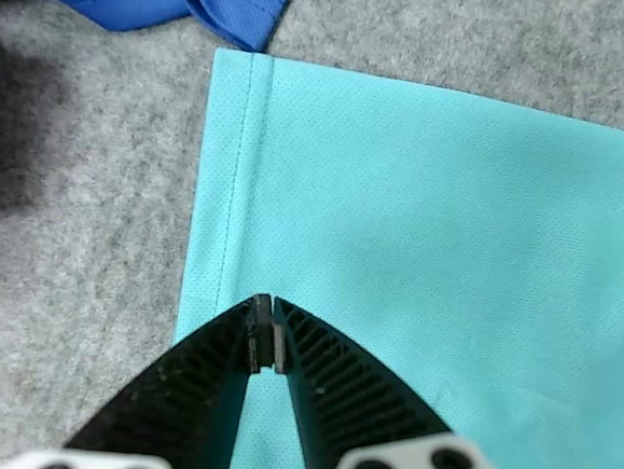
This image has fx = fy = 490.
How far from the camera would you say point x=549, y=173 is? 18.2 centimetres
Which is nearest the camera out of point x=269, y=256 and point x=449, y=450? point x=449, y=450
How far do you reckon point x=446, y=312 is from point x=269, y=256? 6.8 centimetres
